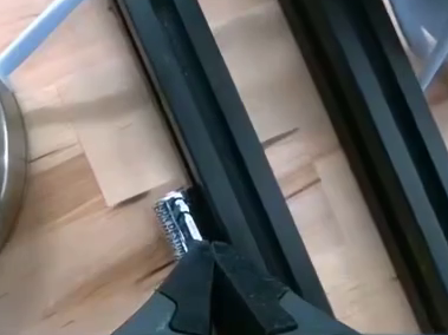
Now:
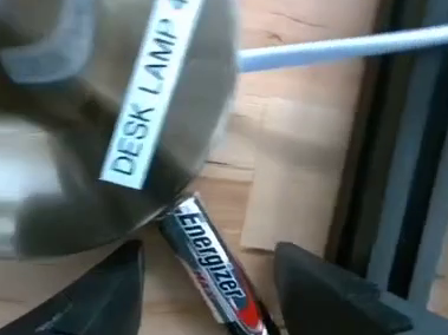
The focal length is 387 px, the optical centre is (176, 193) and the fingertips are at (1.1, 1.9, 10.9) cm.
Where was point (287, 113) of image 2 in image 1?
[78, 84]
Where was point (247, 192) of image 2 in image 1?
[86, 162]
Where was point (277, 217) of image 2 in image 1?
[125, 165]
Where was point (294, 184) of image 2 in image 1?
[123, 131]
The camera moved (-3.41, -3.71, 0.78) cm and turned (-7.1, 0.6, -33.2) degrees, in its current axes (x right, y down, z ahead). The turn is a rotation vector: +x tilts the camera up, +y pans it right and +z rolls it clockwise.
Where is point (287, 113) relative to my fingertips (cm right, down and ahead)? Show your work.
In image 1: (78, 84)
Lens distortion: small
Corrected for the turn = (78, 84) rotated by (7.1, -0.6, 33.2) degrees = (163, -7)
Disparity in x = 163 − 287 = -124 px
Pixels from centre = 163 − 176 = -13 px
Depth = (focal length × move right − pixels from centre × move ahead) / disparity = (387 × (-3.41) − (-13) × 0.78) / (-124) = (-1319.67 − (-10.14)) / (-124) = -1309.53 / (-124) = 10.6 cm
Right of the camera = (x − centre x) × depth / focal length = (287 − 176) × 10.6 / 387 = 3.0 cm
Down from the camera = (y − centre y) × depth / focal length = (113 − 193) × 10.6 / 387 = -2.2 cm
Offset = (right, down, depth) − fingertips = (3.0, -2.2, 10.6) − (1.1, 1.9, 10.9) = (1.9, -4.1, -0.3) cm
If I closed now, would that point be between the fingertips? no
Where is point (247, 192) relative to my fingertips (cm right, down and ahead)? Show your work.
In image 1: (86, 162)
Lens distortion: small
Corrected for the turn = (86, 162) rotated by (7.1, -0.6, 33.2) degrees = (126, 68)
Disparity in y = 68 − 192 = -124 px
Pixels from centre = 68 − 193 = -125 px
Depth = (focal length × move down − pixels from centre × move ahead) / disparity = (387 × (-3.71) − (-125) × 0.78) / (-124) = (-1435.77 − (-97.5)) / (-124) = -1338.27 / (-124) = 10.8 cm
Right of the camera = (x − centre x) × depth / focal length = (247 − 176) × 10.8 / 387 = 2.0 cm
Down from the camera = (y − centre y) × depth / focal length = (192 − 193) × 10.8 / 387 = 0.0 cm
Offset = (right, down, depth) − fingertips = (2.0, 0.0, 10.8) − (1.1, 1.9, 10.9) = (0.9, -1.9, -0.1) cm
If I closed now, would that point be between the fingertips? maybe
